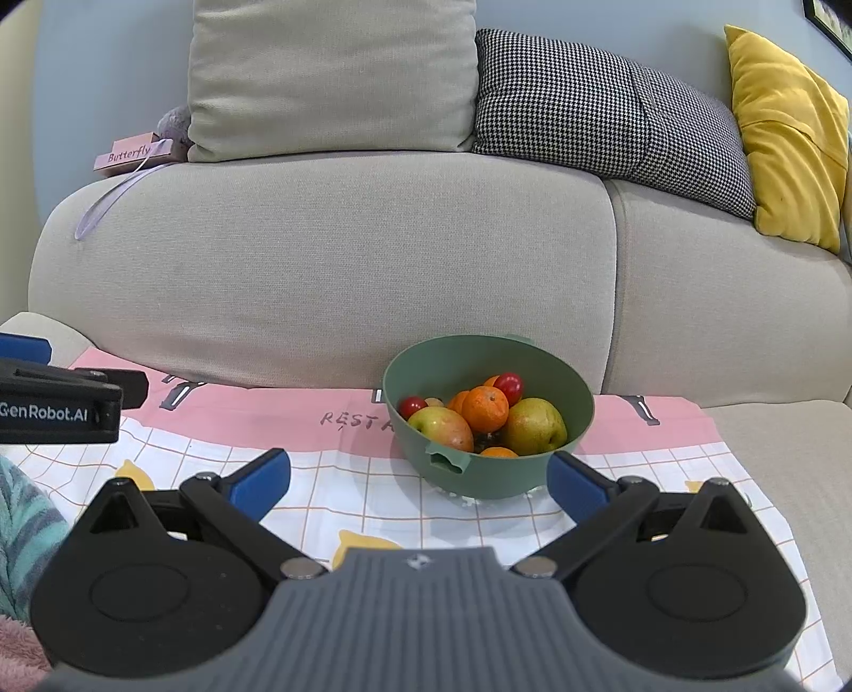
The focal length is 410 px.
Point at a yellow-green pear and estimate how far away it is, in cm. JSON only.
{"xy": [534, 426], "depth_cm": 35.9}
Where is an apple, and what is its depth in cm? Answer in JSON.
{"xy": [445, 426], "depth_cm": 34.0}
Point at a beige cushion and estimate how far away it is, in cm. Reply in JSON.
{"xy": [330, 75], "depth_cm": 40.2}
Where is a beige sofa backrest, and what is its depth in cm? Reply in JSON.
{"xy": [341, 256], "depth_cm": 43.7}
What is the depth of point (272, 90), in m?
0.405
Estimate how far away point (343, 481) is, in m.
0.352
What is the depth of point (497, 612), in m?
0.048
